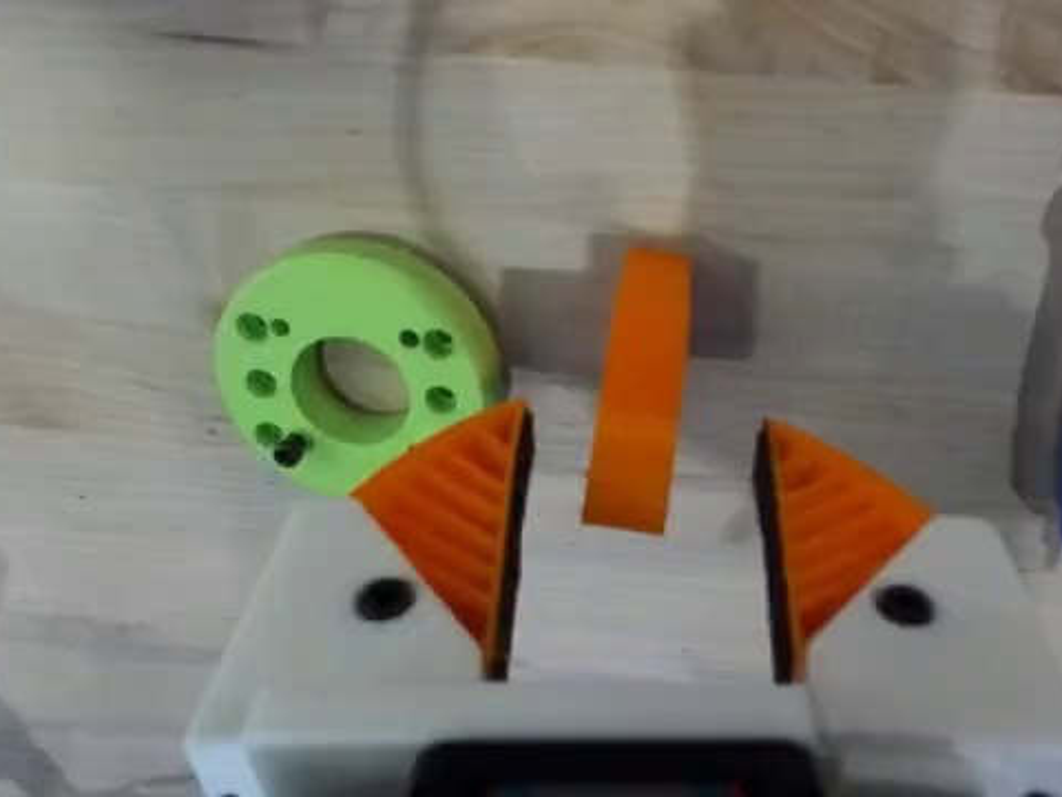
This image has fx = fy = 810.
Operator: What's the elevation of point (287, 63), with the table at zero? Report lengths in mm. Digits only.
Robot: 0
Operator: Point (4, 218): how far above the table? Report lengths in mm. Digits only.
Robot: 0
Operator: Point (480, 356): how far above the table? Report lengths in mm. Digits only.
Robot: 18
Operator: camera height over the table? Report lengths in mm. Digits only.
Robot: 239
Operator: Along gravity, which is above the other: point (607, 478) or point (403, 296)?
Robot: point (607, 478)
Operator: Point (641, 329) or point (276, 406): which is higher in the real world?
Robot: point (641, 329)
